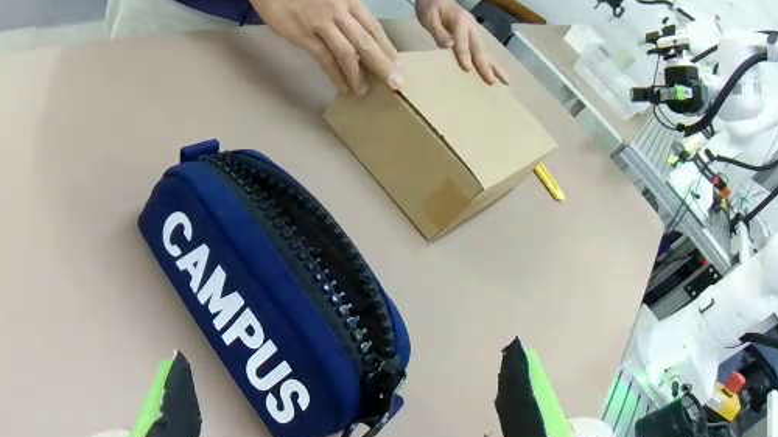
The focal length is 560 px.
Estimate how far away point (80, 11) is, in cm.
185.1
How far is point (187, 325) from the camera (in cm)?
37.4
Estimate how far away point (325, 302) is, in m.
0.315
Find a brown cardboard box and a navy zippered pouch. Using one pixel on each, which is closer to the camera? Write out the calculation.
Brown cardboard box: pixel (445, 143), depth ≈ 51.8 cm
Navy zippered pouch: pixel (280, 291), depth ≈ 32.2 cm
Comparison: 32.2 < 51.8
Closer: navy zippered pouch
